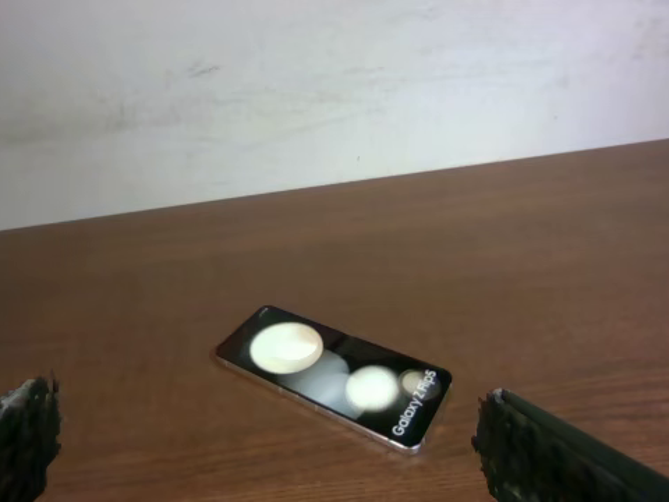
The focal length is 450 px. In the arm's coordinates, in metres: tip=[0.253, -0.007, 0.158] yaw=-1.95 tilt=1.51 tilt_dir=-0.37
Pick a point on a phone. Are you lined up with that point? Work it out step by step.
Phone: pixel (370, 385)
Going straight down, the gripper lands: below the image
Offset right in the image ≈ 0.041 m
Offset up in the image ≈ 0.155 m
Image right, in the arm's axes = (cos(yaw), sin(yaw)) = (cos(-1.95), sin(-1.95)) = (-0.370, -0.929)
Image up, in the arm's axes = (-sin(yaw), cos(yaw)) = (0.929, -0.370)
Move = offset right × image right + offset up × image up = 0.041 × (-0.370, -0.929) + 0.155 × (0.929, -0.370) = (0.129, -0.095) m
Goal = tip + move = (0.253, -0.007) + (0.129, -0.095) = (0.382, -0.102) m
Distance to move = √(0.129² + (-0.095)²) = 0.160 m
Lined up (within 0.02 m)? 0.160 ≥ 0.02, so no
